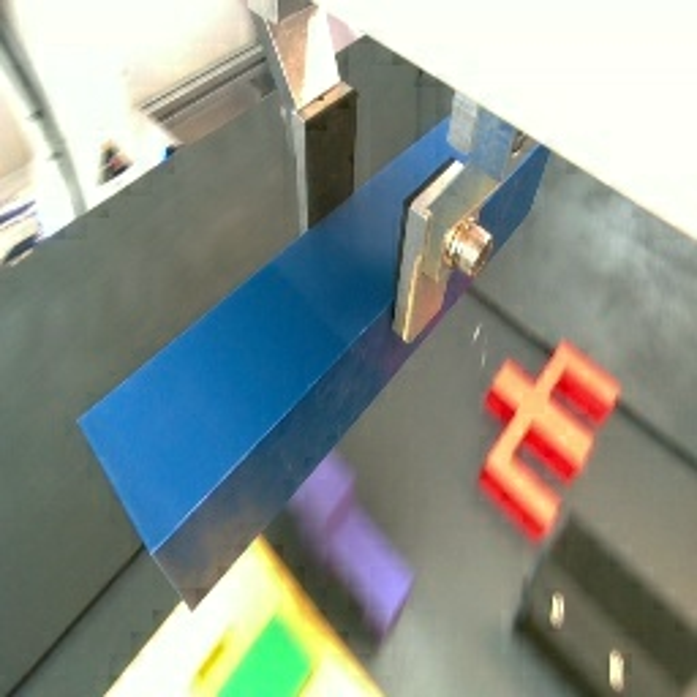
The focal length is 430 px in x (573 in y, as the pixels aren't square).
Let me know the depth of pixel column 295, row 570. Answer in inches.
About 15.0 inches
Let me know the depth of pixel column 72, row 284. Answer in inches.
About 13.7 inches
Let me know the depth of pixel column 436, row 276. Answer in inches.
About 5.1 inches
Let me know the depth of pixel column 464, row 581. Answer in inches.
About 14.9 inches
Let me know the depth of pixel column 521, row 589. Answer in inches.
About 14.8 inches
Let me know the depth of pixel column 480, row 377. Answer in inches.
About 19.0 inches
